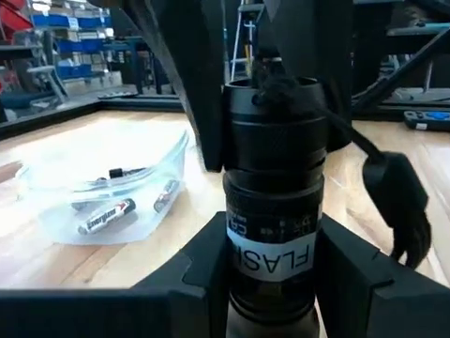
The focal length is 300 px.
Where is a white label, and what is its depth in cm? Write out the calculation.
Position in the image: (269, 262)
Endpoints: (233, 254), (313, 257)
Size in pixels = sqrt((313 - 233)^2 + (257 - 254)^2) = 80 px
True size: about 2.2 cm
Depth = focal length * true size / size in pixels = 300 * 2.2 / 80 = 8.2 cm
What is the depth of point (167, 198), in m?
0.234
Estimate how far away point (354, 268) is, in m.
0.068
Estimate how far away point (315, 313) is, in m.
0.095
